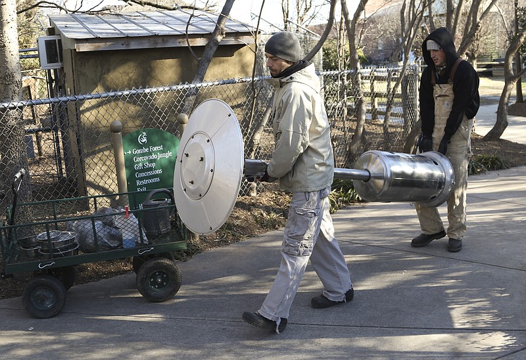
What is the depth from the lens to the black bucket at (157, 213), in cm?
434.8
